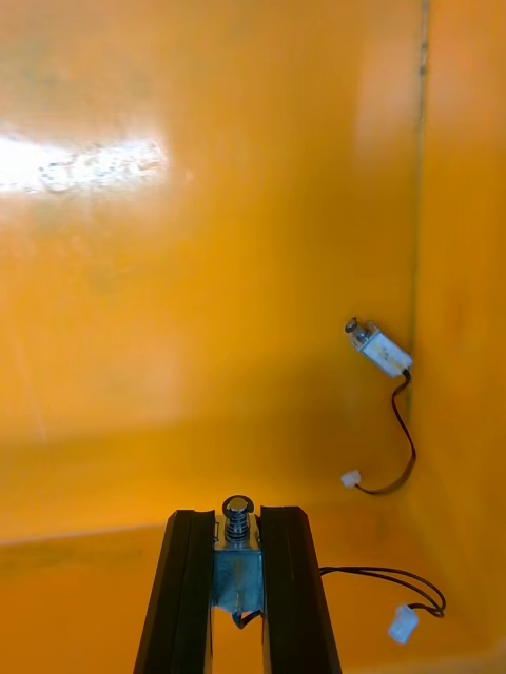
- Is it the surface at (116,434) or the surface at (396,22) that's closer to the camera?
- The surface at (396,22)
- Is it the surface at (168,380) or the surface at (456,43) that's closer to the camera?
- The surface at (456,43)
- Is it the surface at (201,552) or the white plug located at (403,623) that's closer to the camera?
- The surface at (201,552)
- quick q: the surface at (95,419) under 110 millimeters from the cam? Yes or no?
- No
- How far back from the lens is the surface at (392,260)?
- 151 millimeters
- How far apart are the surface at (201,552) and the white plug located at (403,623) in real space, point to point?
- 101 millimeters
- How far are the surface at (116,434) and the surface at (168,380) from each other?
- 34 millimeters
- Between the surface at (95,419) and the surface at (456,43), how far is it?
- 177 millimeters
